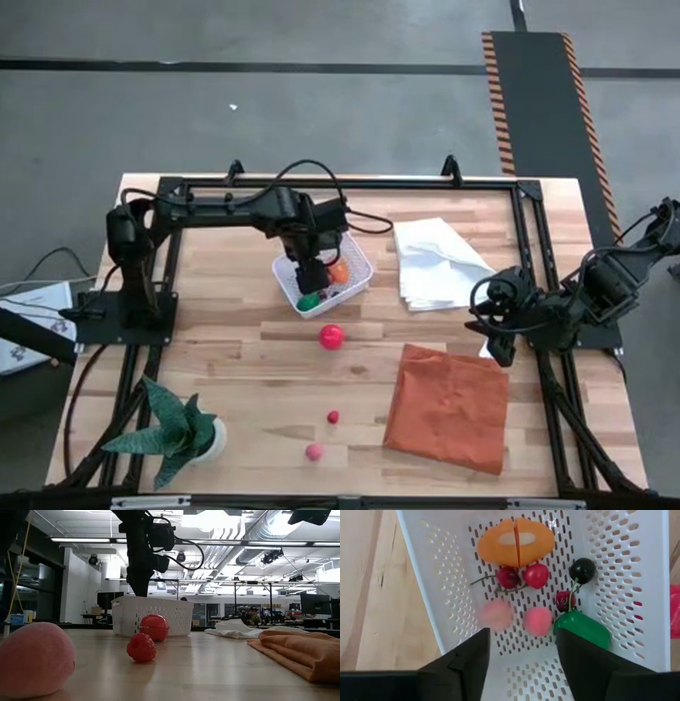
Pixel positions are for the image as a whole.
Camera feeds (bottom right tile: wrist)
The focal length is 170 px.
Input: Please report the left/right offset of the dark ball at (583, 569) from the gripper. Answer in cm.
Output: right: 5.9
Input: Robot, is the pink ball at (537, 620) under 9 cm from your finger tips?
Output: Yep.
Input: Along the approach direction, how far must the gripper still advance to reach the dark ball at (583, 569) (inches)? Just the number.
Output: 2.8
